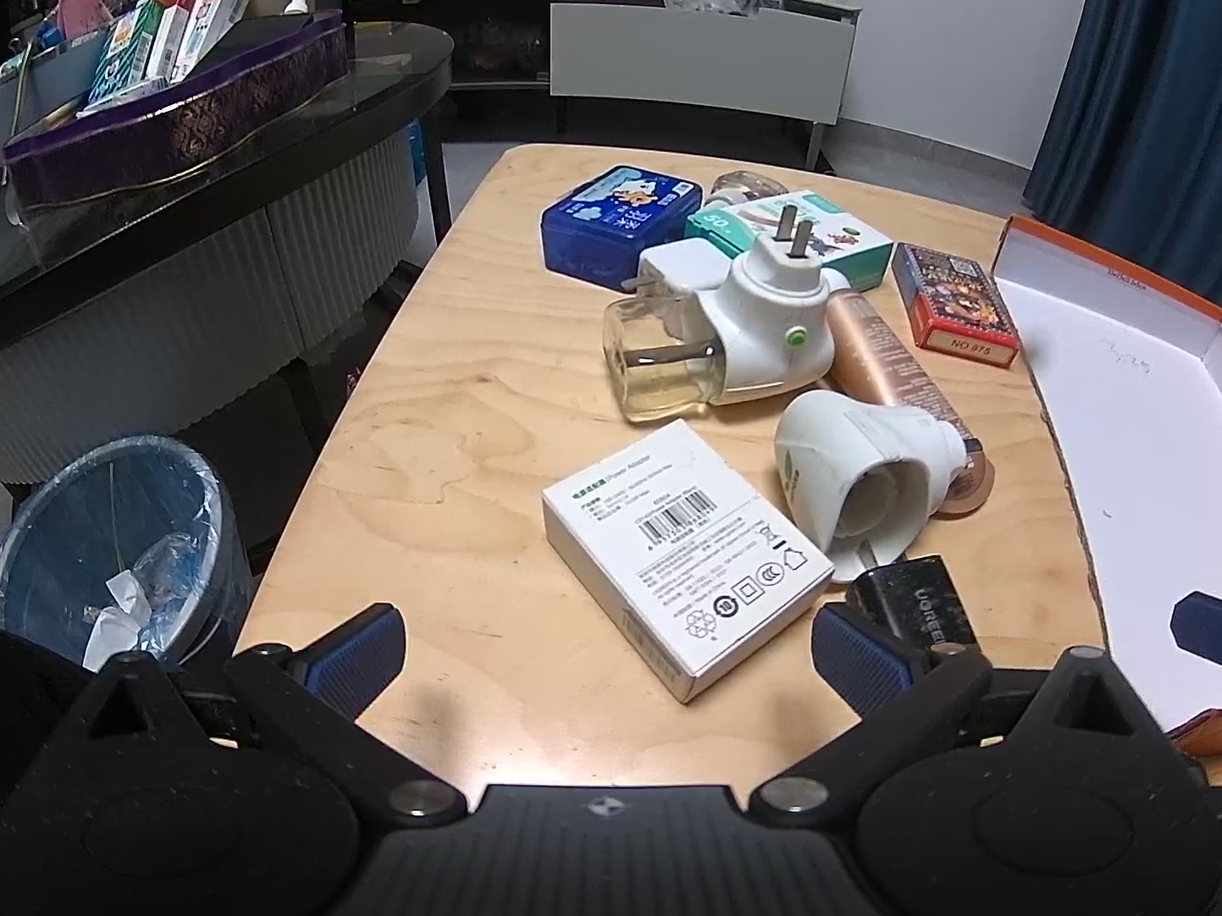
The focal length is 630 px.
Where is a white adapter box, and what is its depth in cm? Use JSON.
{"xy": [686, 556], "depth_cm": 16.8}
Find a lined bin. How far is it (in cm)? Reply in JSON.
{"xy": [118, 556], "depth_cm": 39.8}
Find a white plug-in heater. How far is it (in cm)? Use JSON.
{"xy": [859, 471], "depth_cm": 16.1}
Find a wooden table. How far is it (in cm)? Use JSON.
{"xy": [461, 429], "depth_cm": 23.8}
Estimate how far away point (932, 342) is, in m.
0.284
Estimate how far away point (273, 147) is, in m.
0.337
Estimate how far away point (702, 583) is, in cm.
16.3
